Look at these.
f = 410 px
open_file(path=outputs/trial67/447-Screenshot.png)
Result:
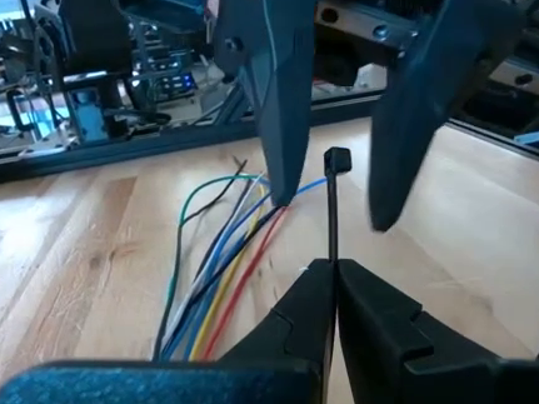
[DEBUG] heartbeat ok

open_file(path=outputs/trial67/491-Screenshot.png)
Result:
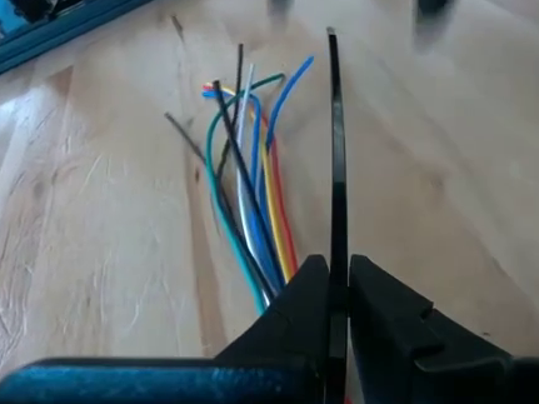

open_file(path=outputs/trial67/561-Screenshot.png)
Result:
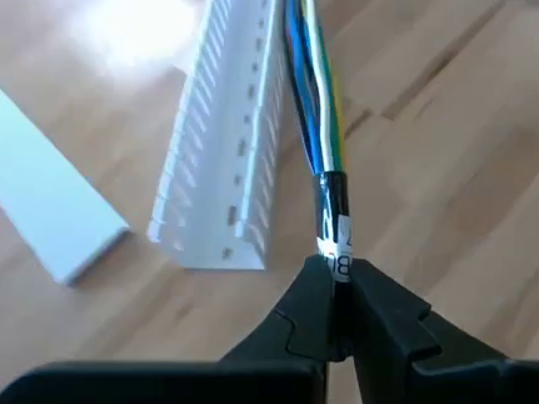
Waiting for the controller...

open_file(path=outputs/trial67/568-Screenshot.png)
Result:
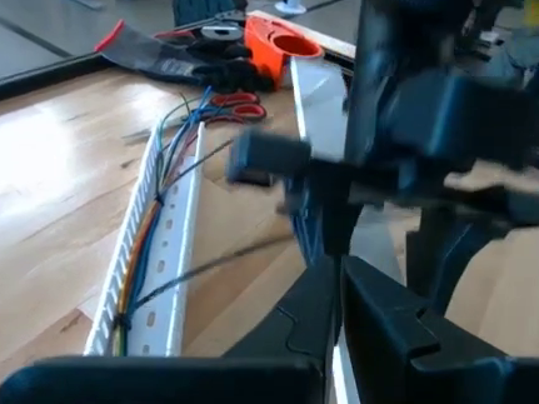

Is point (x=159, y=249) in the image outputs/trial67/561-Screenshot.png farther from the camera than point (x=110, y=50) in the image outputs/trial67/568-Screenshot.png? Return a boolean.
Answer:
false
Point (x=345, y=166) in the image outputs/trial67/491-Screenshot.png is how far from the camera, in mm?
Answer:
168 millimeters
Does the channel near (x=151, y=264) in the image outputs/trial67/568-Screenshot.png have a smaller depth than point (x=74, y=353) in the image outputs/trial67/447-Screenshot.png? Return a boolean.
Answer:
false
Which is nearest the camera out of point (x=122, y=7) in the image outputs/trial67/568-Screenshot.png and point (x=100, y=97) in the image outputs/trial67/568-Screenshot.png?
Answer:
point (x=100, y=97) in the image outputs/trial67/568-Screenshot.png
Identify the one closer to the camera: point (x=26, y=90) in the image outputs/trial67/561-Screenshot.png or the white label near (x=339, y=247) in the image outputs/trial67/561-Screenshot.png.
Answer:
the white label near (x=339, y=247) in the image outputs/trial67/561-Screenshot.png
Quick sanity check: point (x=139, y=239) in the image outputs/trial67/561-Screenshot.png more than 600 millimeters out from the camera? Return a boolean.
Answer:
false
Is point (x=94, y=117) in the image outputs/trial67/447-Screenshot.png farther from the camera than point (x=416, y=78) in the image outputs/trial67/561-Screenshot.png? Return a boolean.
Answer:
true
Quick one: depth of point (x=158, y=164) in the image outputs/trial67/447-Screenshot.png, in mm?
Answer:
435 millimeters
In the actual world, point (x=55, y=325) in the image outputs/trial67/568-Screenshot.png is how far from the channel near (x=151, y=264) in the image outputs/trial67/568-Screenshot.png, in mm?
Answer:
83 millimeters
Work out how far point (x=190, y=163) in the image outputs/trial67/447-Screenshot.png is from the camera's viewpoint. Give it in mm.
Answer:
424 millimeters
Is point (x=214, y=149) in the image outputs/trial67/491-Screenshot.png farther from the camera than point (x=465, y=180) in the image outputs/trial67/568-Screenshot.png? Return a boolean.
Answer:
false
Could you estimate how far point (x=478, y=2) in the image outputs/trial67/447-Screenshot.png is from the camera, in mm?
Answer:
122 millimeters
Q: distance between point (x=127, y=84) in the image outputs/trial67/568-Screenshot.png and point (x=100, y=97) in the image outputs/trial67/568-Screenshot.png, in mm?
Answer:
50 millimeters
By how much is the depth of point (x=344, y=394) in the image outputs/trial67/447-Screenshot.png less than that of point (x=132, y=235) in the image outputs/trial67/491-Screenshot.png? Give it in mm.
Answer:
49 millimeters
